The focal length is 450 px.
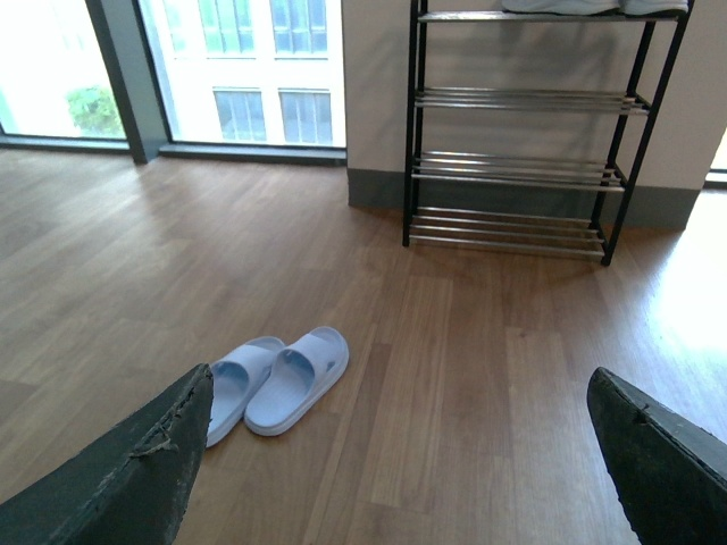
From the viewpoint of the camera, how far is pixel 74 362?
86.2 centimetres

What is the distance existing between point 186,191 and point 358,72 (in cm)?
79.0

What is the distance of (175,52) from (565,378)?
6.047 ft

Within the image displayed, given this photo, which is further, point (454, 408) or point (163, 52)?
point (163, 52)

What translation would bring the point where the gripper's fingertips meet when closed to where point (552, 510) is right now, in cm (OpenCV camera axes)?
(25.0, 29.5, 51.2)

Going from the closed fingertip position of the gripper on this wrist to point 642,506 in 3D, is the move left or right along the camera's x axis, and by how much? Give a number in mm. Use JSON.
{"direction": "right", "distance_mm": 43}

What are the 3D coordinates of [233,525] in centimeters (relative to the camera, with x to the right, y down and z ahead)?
(-17.6, 33.3, 60.5)

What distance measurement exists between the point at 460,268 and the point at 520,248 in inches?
8.03

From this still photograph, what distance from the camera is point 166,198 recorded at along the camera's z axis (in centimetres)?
156.0

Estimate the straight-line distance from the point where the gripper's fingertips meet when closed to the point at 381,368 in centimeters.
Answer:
75.3

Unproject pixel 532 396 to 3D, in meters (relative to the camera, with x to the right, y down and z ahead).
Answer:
(0.288, 0.204, 0.772)

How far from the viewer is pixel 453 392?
2.580 feet

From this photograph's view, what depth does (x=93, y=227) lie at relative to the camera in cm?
135.4

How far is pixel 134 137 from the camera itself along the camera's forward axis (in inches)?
70.63

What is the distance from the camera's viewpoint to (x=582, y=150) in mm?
1201

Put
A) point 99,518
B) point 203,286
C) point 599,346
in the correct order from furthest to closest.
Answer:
1. point 203,286
2. point 599,346
3. point 99,518

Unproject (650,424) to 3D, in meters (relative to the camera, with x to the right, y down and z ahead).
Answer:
(0.051, 0.026, 0.080)

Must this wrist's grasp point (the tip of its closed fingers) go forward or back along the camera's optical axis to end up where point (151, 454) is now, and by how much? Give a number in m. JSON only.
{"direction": "back", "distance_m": 0.028}

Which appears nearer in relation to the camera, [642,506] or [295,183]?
[642,506]

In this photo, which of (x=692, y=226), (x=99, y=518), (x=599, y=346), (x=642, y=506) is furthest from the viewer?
(x=692, y=226)

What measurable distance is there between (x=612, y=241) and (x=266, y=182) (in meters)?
1.167

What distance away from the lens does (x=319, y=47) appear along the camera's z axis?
1707 millimetres

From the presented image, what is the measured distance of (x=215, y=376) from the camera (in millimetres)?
775

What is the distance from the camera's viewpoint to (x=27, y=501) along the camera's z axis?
6.0 cm

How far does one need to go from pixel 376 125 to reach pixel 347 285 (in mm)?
468

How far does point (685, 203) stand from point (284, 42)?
1.460 meters
